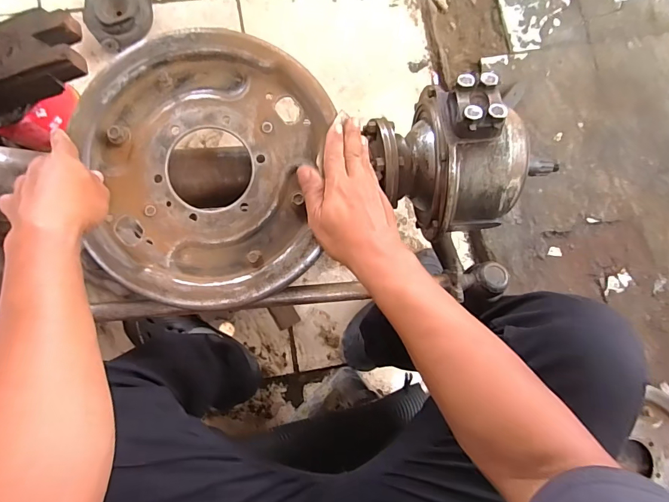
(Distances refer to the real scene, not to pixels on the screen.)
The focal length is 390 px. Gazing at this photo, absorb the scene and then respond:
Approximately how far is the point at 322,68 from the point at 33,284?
0.713 metres

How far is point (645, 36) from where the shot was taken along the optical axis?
2.921 feet

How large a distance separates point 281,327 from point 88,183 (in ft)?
1.643

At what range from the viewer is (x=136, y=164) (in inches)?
16.26

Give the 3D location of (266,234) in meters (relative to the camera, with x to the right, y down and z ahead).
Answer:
(-0.078, -0.019, 0.435)

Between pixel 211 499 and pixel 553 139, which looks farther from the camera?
pixel 553 139

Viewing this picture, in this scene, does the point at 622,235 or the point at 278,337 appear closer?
the point at 278,337

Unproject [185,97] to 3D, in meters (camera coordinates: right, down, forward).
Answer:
(-0.166, -0.171, 0.419)

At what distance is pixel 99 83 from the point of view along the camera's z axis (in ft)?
1.289

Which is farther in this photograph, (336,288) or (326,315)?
(326,315)

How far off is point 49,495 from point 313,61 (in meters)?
0.817

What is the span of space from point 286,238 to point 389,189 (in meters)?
0.134

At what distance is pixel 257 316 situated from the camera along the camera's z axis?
2.507ft

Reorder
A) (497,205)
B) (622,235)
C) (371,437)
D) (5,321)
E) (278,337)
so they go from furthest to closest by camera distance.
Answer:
(622,235) → (278,337) → (371,437) → (497,205) → (5,321)

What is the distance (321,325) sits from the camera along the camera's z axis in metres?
0.781

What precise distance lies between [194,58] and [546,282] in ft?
2.494

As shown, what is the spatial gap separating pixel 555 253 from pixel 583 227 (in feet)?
0.273

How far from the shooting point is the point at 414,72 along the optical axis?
833mm

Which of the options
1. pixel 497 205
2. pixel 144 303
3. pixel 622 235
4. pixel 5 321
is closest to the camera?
pixel 5 321

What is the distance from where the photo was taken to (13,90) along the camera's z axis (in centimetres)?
57.1

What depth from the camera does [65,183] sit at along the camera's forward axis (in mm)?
318

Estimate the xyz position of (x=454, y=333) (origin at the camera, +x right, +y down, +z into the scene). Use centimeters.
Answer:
(9.5, 6.6, 32.3)

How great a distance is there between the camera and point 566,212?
845 millimetres
